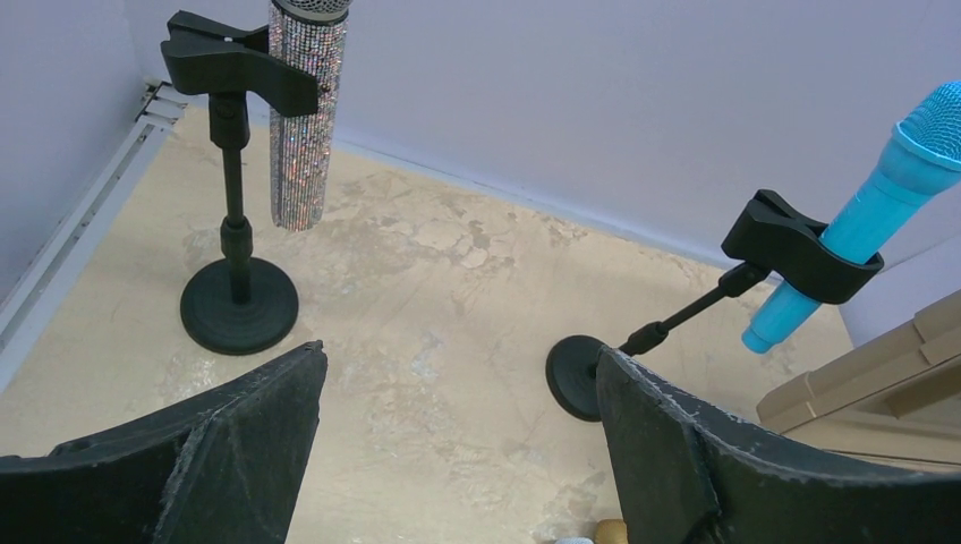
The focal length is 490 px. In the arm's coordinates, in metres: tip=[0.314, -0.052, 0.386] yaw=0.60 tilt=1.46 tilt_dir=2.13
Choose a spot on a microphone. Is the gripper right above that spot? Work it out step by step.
Microphone: at (916, 172)
Going straight down, the gripper lands at: (338, 526)
Offset right in the picture ≈ 0.267 m
Offset up in the picture ≈ 0.148 m
Picture right, in the arm's axes = (cos(yaw), sin(yaw)) = (cos(0.60), sin(0.60)) = (0.825, 0.565)
Picture up, in the arm's axes = (-sin(yaw), cos(yaw)) = (-0.565, 0.825)
Move = offset right * picture right + offset up * picture up = 0.267 * (0.825, 0.565) + 0.148 * (-0.565, 0.825) = (0.137, 0.273) m
Goal = tip + move = (0.314, -0.052) + (0.137, 0.273) = (0.451, 0.221) m
Length of the move = sqrt(0.137^2 + 0.273^2) = 0.305 m
Lined up (within 0.02 m)? 0.305 >= 0.02, so no
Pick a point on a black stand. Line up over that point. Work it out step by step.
Black stand: at (772, 240)
Going straight down, the gripper lands at: (338, 526)
Offset right in the picture ≈ 0.255 m
Offset up in the picture ≈ 0.161 m
Picture right, in the arm's axes = (cos(yaw), sin(yaw)) = (cos(0.60), sin(0.60)) = (0.825, 0.565)
Picture up, in the arm's axes = (-sin(yaw), cos(yaw)) = (-0.565, 0.825)
Move = offset right * picture right + offset up * picture up = 0.255 * (0.825, 0.565) + 0.161 * (-0.565, 0.825) = (0.119, 0.277) m
Goal = tip + move = (0.314, -0.052) + (0.119, 0.277) = (0.433, 0.225) m
Length of the move = sqrt(0.119^2 + 0.277^2) = 0.301 m
Lined up to begin with (within 0.02 m)? 0.301 >= 0.02, so no
